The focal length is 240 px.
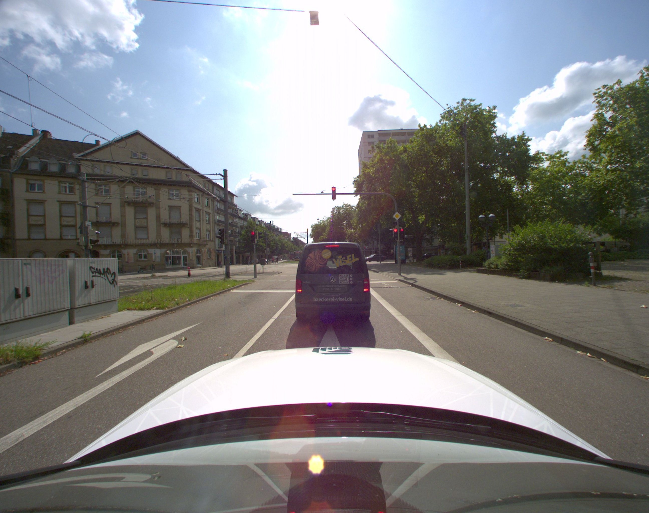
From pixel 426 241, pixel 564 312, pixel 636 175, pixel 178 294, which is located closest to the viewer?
pixel 564 312

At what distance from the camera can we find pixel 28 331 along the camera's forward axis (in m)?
4.42

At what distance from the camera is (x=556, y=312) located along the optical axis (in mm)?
5335

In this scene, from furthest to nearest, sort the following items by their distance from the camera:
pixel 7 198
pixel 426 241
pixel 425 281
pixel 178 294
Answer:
pixel 426 241
pixel 7 198
pixel 425 281
pixel 178 294

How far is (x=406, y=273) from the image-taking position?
1709 centimetres

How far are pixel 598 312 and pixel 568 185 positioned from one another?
5886cm

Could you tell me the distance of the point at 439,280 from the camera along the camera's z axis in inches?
465

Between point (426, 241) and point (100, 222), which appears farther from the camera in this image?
point (426, 241)

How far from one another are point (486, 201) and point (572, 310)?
31.5 metres

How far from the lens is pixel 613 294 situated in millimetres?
6650

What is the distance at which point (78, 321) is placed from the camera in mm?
5386

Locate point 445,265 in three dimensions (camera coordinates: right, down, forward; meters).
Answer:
(8.89, 0.76, 18.48)

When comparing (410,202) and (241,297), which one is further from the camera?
(410,202)

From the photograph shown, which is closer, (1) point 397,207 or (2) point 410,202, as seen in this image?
(2) point 410,202

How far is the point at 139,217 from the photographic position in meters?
42.4

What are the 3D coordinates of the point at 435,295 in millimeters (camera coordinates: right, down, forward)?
(3888, 1462, 8890)

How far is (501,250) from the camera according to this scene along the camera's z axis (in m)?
14.5

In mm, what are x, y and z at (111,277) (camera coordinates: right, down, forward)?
(-5577, 567, 6234)

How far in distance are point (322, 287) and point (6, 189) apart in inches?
2248

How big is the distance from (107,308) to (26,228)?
166ft

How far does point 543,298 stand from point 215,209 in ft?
196

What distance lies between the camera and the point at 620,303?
581 cm

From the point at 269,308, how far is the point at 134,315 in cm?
322
